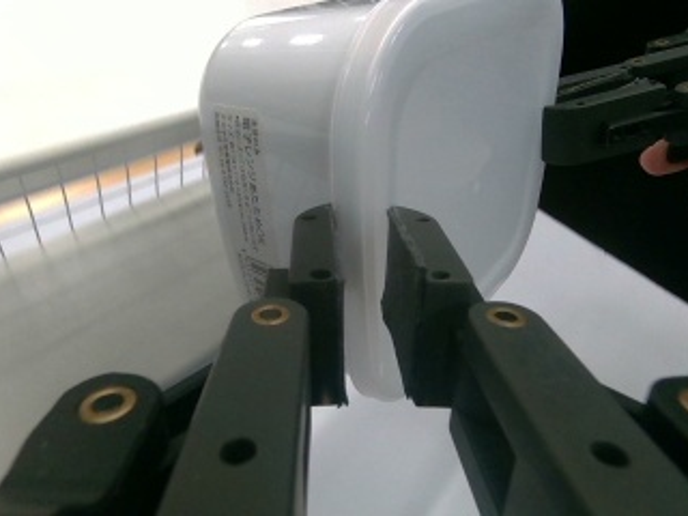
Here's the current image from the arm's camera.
farther from lens, the surface at (211, 259) or the surface at (250, 373): surface at (211, 259)
the surface at (545, 220) rearward offset from the surface at (95, 304) (cm): 25.2
foreground pick, the surface at (319, 461) vs the surface at (594, 336): surface at (319, 461)
the surface at (540, 486) z distance from camera (cm): 5.2
line length the surface at (95, 304) to the surface at (545, 220) (cm): 49.6
